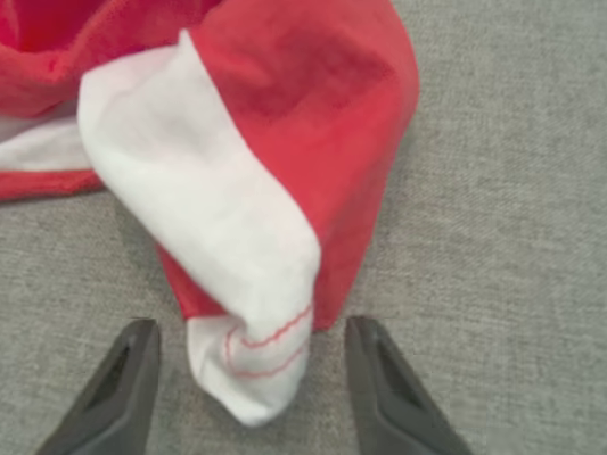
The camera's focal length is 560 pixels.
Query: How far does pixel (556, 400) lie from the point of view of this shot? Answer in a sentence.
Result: The picture puts pixel (556, 400) at a depth of 10.3 centimeters.
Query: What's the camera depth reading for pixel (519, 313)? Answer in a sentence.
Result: The estimated depth of pixel (519, 313) from the camera is 11.3 centimeters.
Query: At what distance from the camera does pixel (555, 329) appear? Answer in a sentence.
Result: The picture puts pixel (555, 329) at a depth of 11.1 centimeters.
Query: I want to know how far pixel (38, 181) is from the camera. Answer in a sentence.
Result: Pixel (38, 181) appears at a camera distance of 13.2 centimeters.
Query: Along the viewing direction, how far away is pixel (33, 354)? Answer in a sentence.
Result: The distance from the camera to pixel (33, 354) is 10.5 centimeters.
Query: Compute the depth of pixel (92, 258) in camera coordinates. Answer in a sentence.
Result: In this image, the depth of pixel (92, 258) is roughly 12.0 centimeters.
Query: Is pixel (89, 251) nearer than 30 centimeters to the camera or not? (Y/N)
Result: Y
